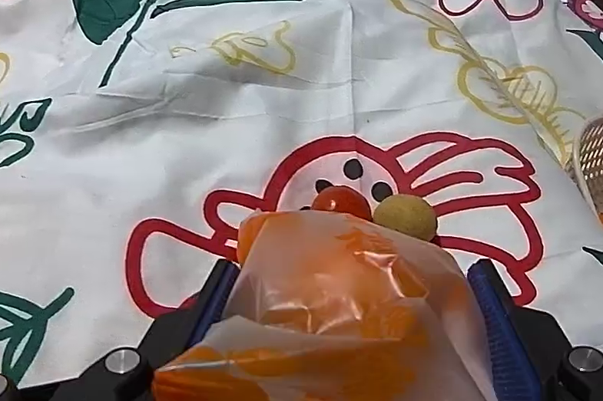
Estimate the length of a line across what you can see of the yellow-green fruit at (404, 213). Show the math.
Actual size ≈ 2.9 cm
Opposite edges: (378, 204), (437, 224)
Apparent size = √((437 - 378)² + (224 - 204)²) = 62 px
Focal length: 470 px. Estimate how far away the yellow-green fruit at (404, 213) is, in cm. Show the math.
Distance from the camera = focal length × actual size / apparent size = 470 × 2.9 / 62 = 22.0 cm
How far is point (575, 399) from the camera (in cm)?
6.6
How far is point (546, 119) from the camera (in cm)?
42.2
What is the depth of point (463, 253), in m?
0.21
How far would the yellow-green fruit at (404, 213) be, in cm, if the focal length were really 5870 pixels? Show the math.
Distance from the camera = focal length × actual size / apparent size = 5870 × 2.9 / 62 = 274.6 cm
